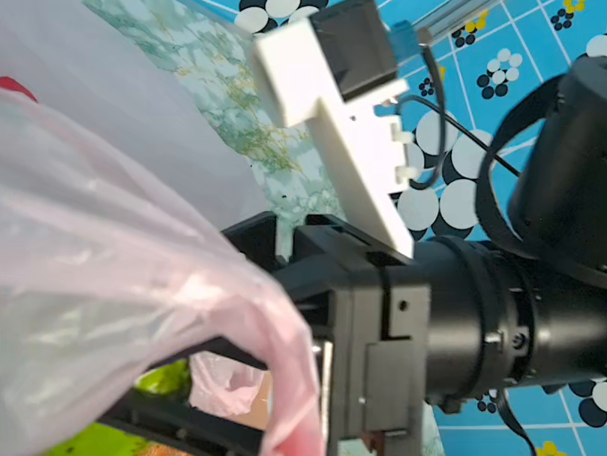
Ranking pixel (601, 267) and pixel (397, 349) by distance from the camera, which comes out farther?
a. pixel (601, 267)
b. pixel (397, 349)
a
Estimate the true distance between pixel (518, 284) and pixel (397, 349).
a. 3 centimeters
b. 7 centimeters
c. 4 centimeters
b
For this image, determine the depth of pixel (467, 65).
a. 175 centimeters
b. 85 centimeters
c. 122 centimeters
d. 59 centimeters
b
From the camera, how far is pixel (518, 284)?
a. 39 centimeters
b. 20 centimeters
b
